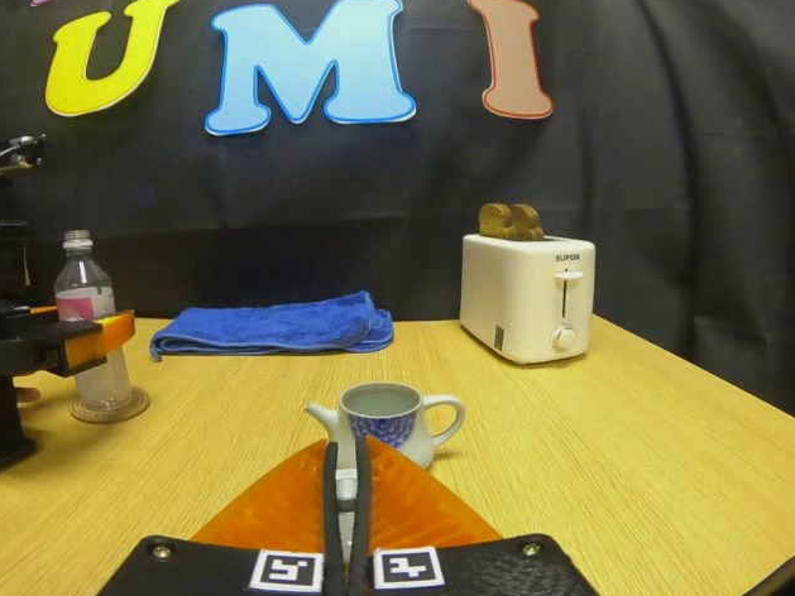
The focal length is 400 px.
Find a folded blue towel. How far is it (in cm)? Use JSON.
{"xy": [277, 322], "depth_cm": 58.1}
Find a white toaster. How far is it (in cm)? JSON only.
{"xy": [530, 293], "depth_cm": 42.7}
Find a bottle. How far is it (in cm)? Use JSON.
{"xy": [82, 303], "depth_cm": 31.8}
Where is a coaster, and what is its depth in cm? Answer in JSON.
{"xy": [111, 408], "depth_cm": 34.4}
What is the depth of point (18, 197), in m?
0.62
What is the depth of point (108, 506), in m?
0.20
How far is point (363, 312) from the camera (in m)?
0.61
